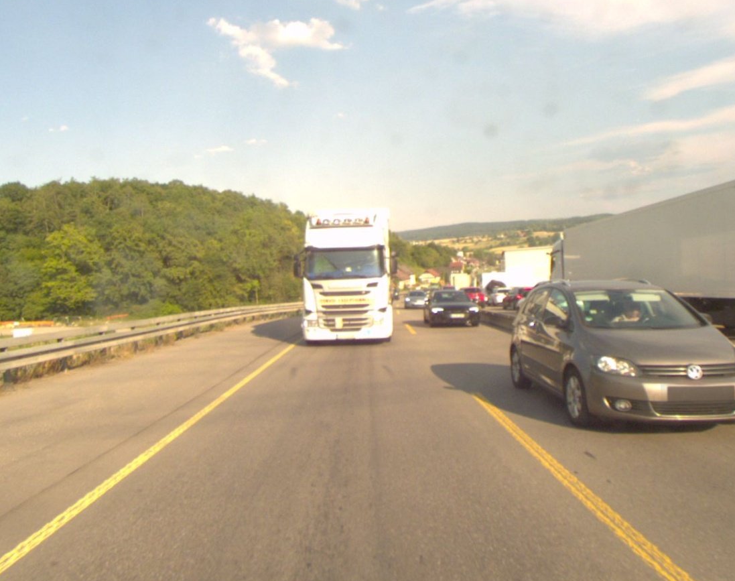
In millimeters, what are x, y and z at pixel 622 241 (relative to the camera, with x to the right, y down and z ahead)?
(8864, -1686, 21527)

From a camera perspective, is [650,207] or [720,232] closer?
[720,232]

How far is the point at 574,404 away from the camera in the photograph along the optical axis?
6.97m

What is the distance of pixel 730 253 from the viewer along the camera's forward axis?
1522 cm

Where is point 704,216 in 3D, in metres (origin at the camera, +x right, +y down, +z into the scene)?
(8.86, -1.95, 16.32)

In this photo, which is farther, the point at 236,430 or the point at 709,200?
the point at 709,200

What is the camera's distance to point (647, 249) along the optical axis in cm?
1970

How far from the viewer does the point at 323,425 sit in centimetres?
760

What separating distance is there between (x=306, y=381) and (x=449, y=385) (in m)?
2.72

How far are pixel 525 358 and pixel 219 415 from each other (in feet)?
14.0

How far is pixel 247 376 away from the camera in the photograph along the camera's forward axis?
1196cm

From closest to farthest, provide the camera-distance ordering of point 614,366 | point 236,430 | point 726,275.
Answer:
point 614,366, point 236,430, point 726,275

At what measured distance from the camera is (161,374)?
41.7 feet

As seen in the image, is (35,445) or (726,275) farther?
(726,275)

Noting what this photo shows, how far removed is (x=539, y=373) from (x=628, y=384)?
118 centimetres

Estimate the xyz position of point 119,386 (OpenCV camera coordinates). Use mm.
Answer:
(-4656, 1783, 11240)

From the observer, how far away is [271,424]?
778 centimetres

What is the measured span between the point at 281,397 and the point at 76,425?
302cm

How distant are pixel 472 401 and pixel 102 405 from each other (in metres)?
5.65

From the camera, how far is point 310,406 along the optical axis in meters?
8.83

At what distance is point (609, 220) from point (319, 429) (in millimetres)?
18616

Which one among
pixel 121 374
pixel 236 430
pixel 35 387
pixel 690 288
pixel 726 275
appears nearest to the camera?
pixel 236 430

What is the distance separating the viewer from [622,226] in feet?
71.0
